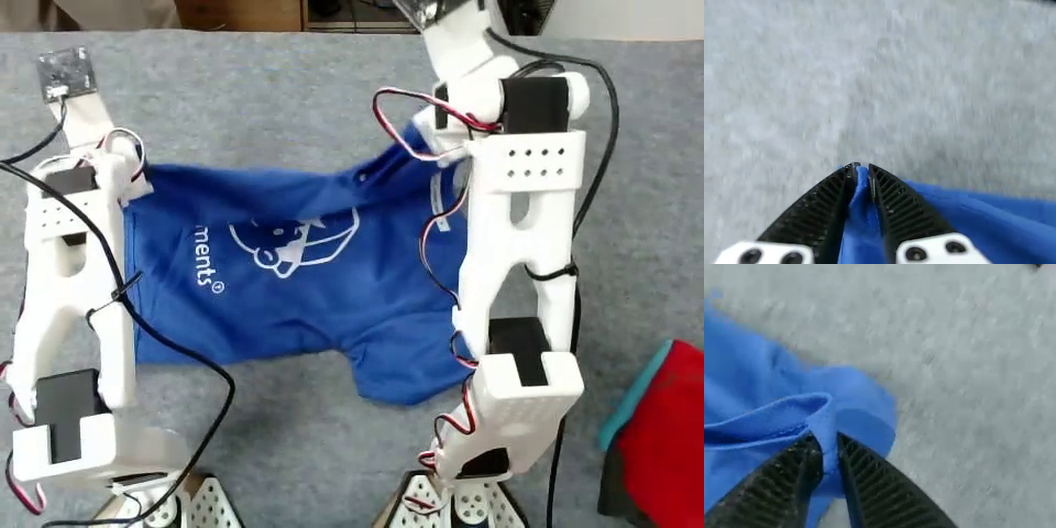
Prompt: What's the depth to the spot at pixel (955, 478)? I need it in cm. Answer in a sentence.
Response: The distance between the lens and the spot at pixel (955, 478) is 33.5cm.

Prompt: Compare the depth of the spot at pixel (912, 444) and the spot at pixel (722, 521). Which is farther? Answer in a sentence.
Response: Seen from the camera, of the spot at pixel (912, 444) and the spot at pixel (722, 521) the further one is the spot at pixel (912, 444).

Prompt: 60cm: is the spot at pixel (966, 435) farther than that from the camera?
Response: no

